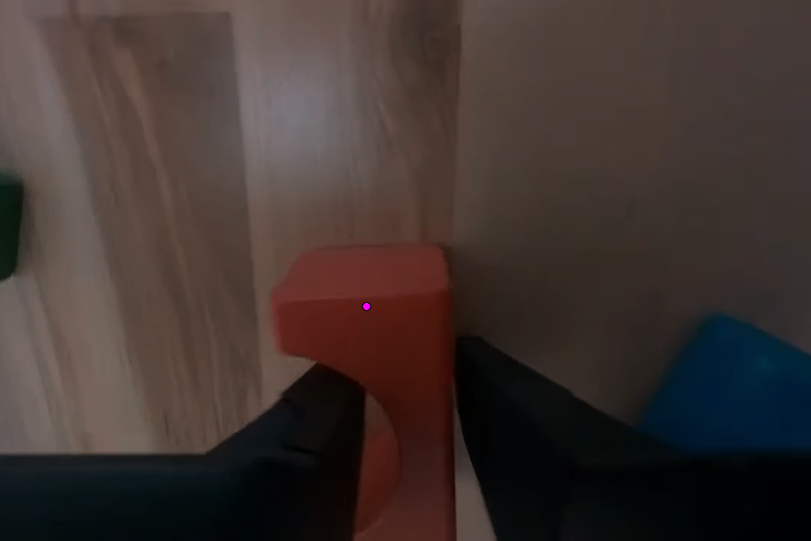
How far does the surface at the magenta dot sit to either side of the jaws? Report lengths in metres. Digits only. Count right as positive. -0.009
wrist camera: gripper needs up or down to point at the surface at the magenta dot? up
